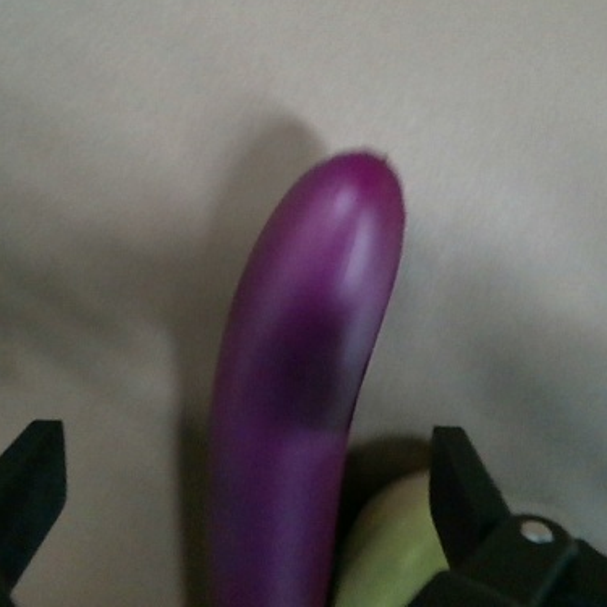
Question: The gripper must shift which way to line up with the long purple eggplant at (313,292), left or right?
Answer: right

Question: What's the camera depth reading for the long purple eggplant? No need to be exact.
Answer: about 142 millimeters

Question: Up or down, going by the wrist camera, to point the end effector at the long purple eggplant?
Answer: up

